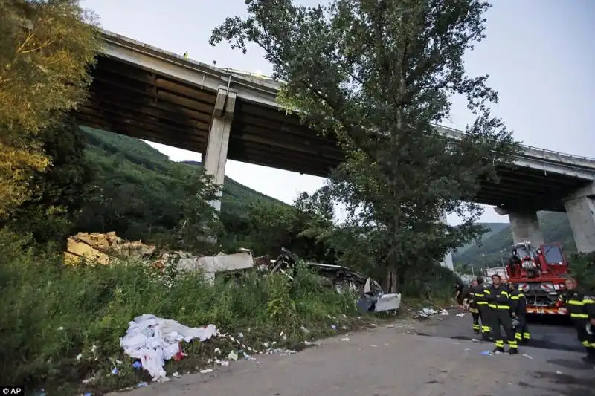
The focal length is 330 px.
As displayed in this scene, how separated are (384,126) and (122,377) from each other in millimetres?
10337

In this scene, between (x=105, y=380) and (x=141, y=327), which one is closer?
(x=105, y=380)

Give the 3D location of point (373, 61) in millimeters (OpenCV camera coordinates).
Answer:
(2812, -5048, 12172)

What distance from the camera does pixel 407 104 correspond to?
11773mm

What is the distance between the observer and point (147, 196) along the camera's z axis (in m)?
20.2

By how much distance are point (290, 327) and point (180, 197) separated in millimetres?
7426

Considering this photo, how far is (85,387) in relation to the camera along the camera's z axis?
3787 millimetres

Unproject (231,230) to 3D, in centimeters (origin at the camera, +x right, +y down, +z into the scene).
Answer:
(-420, 209, 2103)

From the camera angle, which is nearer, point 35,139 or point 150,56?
point 35,139

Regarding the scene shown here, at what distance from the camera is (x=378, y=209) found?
1116 centimetres

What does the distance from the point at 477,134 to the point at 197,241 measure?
1115 cm

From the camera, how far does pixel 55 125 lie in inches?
446

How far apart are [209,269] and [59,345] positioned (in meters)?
4.68

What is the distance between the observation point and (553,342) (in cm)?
674

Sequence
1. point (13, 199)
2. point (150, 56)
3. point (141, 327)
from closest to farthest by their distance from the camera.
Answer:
point (141, 327) < point (13, 199) < point (150, 56)

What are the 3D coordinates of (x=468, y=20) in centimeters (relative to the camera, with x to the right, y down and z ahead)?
(626, -652, 1211)

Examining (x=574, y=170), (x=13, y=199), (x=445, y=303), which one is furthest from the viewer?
(x=574, y=170)

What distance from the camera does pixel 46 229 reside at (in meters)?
10.4

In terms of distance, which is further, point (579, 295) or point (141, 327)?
point (579, 295)

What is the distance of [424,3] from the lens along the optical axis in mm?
10867

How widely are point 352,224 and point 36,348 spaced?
920 cm

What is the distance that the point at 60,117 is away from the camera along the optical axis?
12.2m

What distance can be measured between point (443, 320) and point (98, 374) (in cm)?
942
